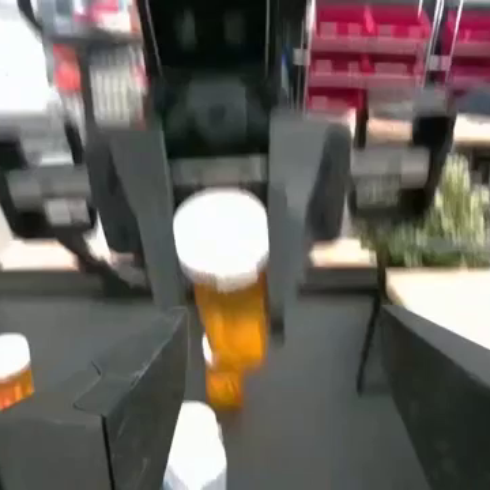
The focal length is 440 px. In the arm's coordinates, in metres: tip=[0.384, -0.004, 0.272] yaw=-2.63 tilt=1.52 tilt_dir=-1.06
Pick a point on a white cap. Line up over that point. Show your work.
White cap: at (221, 218)
Where the gripper would land: (282, 332)
Offset right in the picture ≈ -0.016 m
Offset up in the picture ≈ 0.024 m
Picture right, in the arm's axes = (cos(yaw), sin(yaw)) = (cos(-2.63), sin(-2.63)) = (-0.872, -0.490)
Picture up, in the arm's axes = (-sin(yaw), cos(yaw)) = (0.490, -0.872)
Move = offset right · picture right + offset up · picture up = -0.016 · (-0.872, -0.490) + 0.024 · (0.490, -0.872) = (0.026, -0.013) m
Target = tip + move = (0.384, -0.004) + (0.026, -0.013) = (0.410, -0.017) m
Length of the move = √(0.026² + (-0.013)²) = 0.029 m
Lined up to begin with (within 0.02 m)? 0.029 ≥ 0.02, so no
